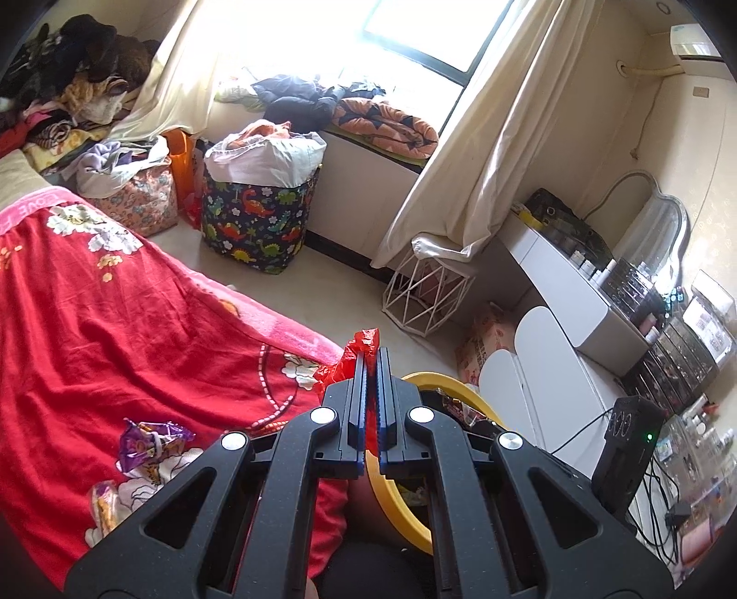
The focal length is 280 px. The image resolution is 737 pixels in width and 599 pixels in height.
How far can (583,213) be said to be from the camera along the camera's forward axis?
3.770ft

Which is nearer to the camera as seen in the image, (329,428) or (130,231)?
(329,428)

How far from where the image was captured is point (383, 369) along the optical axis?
0.11m

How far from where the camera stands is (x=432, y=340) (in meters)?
1.40

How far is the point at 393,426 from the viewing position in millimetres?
78

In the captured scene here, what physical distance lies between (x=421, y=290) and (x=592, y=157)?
125.7 centimetres

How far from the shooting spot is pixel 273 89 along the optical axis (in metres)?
1.17

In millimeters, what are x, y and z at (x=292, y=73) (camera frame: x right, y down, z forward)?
(-424, -1227, 1193)

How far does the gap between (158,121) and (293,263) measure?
3.650 feet

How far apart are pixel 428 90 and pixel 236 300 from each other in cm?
198.1

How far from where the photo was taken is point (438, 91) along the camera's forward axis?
1587 millimetres

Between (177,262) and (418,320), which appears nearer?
(177,262)

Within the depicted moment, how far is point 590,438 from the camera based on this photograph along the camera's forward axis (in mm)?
387

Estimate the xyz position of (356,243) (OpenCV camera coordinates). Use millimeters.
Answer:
(-65, -273, 1535)

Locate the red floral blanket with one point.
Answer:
[115,332]

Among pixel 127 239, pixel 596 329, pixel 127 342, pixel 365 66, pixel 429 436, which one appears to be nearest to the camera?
pixel 429 436

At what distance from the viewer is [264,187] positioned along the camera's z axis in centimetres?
96.3

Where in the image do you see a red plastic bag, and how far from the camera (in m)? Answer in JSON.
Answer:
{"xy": [364, 339], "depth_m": 0.127}

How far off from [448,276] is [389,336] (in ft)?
1.25
